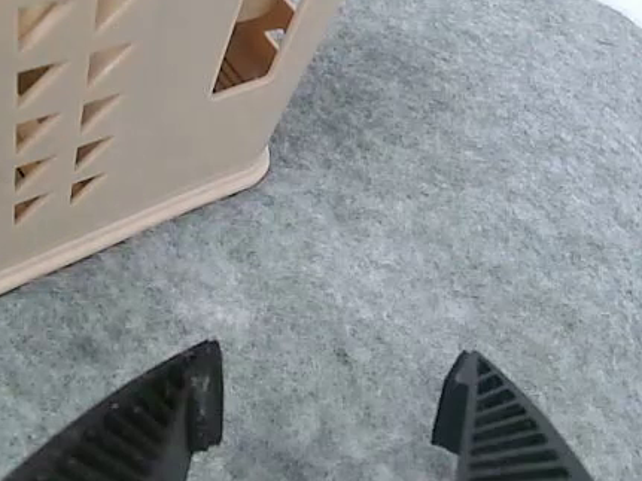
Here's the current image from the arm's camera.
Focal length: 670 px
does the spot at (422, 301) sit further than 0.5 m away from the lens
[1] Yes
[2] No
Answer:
2
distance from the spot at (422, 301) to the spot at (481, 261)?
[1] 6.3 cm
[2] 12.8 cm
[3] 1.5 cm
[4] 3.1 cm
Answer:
4
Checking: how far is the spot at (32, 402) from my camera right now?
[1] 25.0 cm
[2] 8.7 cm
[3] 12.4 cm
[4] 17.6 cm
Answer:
4
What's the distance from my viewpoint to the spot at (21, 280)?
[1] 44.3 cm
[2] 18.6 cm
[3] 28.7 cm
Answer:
2
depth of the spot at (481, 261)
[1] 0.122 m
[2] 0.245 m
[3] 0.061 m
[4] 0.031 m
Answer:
2
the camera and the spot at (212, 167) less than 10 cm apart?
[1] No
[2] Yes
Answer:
1
